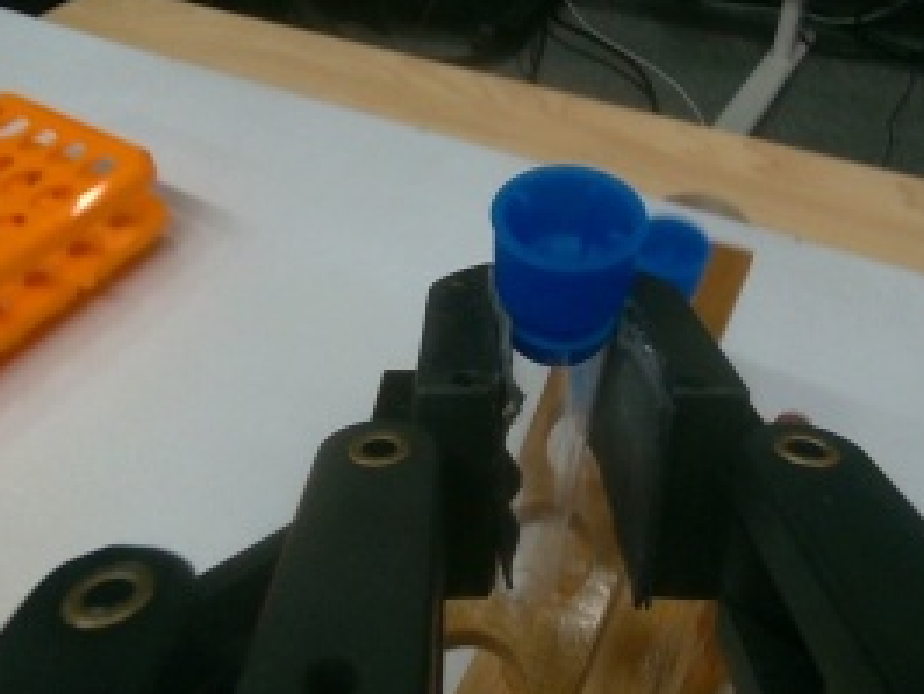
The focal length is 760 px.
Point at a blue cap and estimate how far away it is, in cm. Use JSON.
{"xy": [570, 217], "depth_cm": 7.6}
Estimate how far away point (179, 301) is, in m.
0.333
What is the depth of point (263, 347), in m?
0.310
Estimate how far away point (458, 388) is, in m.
0.069
